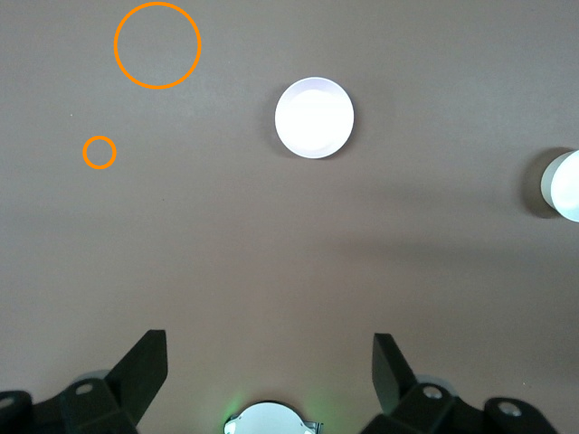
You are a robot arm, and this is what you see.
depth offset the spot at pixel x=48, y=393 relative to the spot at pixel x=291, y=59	18 cm
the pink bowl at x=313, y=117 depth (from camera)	57 cm
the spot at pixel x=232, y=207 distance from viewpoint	62 cm
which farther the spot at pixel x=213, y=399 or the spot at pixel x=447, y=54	the spot at pixel x=213, y=399
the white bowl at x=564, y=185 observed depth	54 cm
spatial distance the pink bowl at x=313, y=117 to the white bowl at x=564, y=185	41 cm
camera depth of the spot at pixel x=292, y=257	63 cm
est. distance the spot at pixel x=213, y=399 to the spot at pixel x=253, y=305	23 cm
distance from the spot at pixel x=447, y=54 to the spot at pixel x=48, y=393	101 cm
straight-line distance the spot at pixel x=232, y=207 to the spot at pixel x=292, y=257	14 cm
